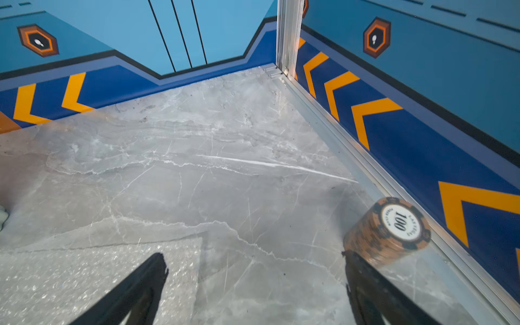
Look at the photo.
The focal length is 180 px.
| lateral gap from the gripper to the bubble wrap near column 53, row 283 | left: 21.0 cm |
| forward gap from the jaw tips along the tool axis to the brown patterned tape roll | 3.9 cm |
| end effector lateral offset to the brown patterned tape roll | right: 10.3 cm |
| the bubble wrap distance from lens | 18.9 cm |
